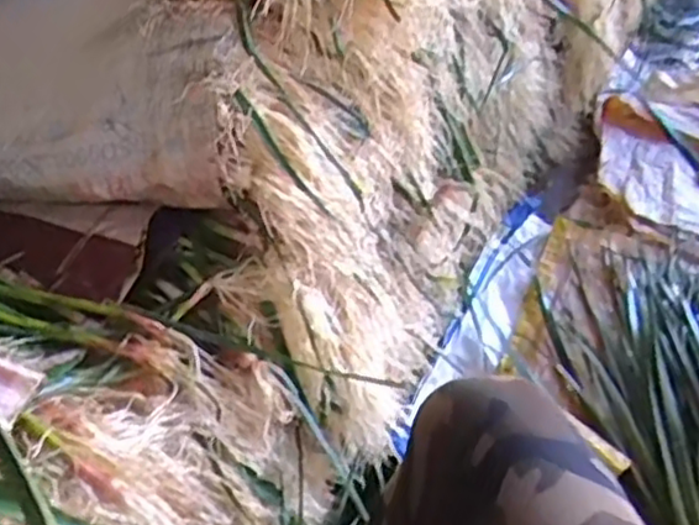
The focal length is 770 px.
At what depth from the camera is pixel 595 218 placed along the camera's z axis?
47.09 inches

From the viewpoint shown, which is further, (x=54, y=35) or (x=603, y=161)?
(x=603, y=161)

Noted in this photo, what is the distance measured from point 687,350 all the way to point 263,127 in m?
0.601

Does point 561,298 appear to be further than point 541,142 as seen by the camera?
No

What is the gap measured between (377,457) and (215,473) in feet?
0.633

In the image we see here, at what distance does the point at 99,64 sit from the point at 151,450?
33.5cm

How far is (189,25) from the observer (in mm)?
659

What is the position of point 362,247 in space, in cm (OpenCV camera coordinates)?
(1.2, -1.4, 70.3)

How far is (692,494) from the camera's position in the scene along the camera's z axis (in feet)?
2.637

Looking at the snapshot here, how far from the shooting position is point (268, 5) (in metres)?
0.677

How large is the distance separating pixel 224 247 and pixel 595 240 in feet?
2.136

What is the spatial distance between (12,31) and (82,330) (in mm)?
322

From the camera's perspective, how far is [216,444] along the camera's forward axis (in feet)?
1.909

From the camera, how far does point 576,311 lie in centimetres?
103.8

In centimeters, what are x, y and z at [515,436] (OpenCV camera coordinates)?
(10.1, 10.6, 48.5)

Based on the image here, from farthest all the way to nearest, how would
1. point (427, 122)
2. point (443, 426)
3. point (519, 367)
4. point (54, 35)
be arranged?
1. point (519, 367)
2. point (427, 122)
3. point (54, 35)
4. point (443, 426)

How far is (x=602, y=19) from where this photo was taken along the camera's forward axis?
1.377 metres

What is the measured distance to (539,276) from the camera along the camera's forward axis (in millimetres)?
1113

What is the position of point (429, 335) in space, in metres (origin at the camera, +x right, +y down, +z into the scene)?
(0.082, 0.075, 0.810)

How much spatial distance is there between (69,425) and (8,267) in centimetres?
20.2

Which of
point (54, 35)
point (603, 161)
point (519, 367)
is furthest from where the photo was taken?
point (603, 161)

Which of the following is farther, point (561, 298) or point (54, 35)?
point (561, 298)

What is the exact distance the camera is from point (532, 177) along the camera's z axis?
1303 millimetres
